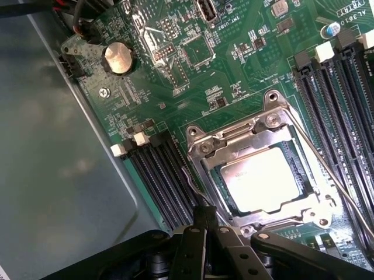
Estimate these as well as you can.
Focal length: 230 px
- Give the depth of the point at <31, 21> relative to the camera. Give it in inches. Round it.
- 6 in
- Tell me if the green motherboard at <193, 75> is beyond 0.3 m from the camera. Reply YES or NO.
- NO
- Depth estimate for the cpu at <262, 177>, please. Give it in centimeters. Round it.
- 15 cm
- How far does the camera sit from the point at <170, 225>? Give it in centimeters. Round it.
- 19 cm
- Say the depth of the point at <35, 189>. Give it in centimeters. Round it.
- 11 cm
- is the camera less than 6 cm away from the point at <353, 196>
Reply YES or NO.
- NO
